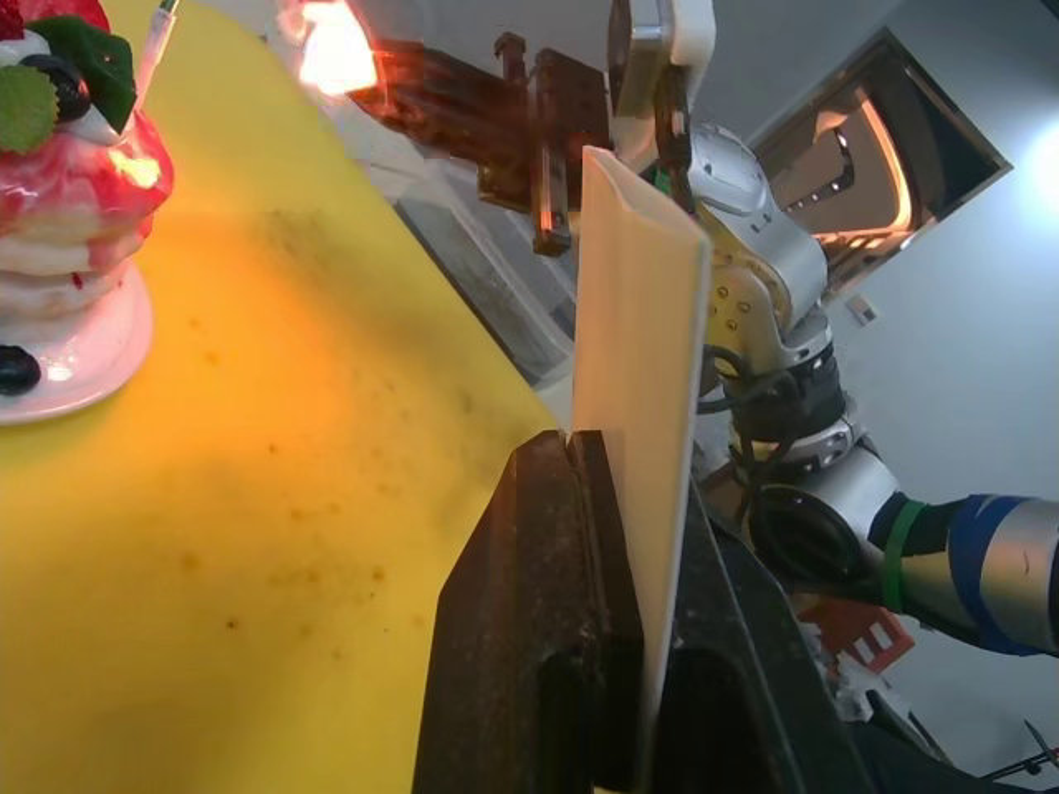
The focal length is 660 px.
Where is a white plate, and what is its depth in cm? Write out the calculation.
Position in the image: (90, 351)
Opposite edges: (57, 321), (95, 401)
Size in pixels = sqrt((95 - 57)^2 + (401 - 321)^2) = 89 px
Physical size ≈ 2.5 cm
Depth = focal length * physical size / size in pixels = 660 * 2.5 / 89 = 18.5 cm
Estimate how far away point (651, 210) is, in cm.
6.3
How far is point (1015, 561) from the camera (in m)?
0.278
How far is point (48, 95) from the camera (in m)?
0.146
